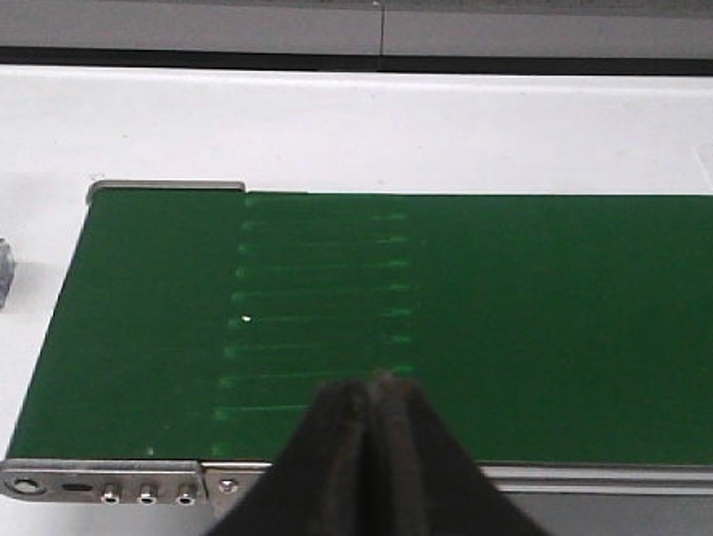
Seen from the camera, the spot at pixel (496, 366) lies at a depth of 13 in.
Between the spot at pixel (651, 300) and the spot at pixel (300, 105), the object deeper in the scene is the spot at pixel (300, 105).
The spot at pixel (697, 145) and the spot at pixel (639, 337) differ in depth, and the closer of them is the spot at pixel (639, 337).
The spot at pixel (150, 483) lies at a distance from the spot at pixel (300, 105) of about 13 in.
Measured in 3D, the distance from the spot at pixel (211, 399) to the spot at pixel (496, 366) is 5 in.
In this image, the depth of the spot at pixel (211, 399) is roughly 13 in.
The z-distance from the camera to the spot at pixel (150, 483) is 12 in.
